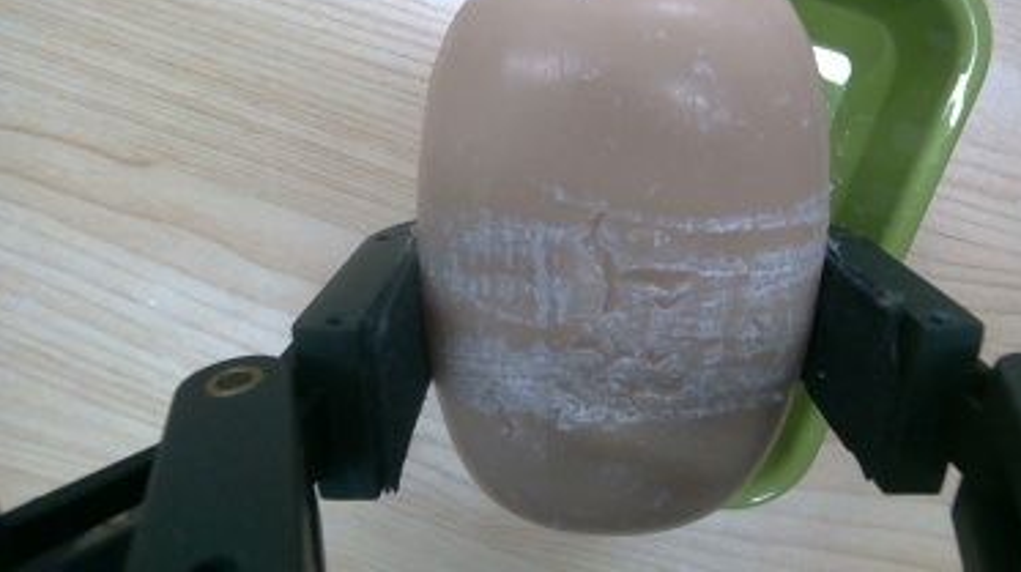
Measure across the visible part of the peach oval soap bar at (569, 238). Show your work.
True size ≈ 5.3 cm
Endpoints: (420, 238), (825, 238)
Size in the image = 825 - 420 = 405 px
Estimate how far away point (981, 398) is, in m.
0.070
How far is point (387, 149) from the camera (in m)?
0.165
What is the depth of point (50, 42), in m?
0.169
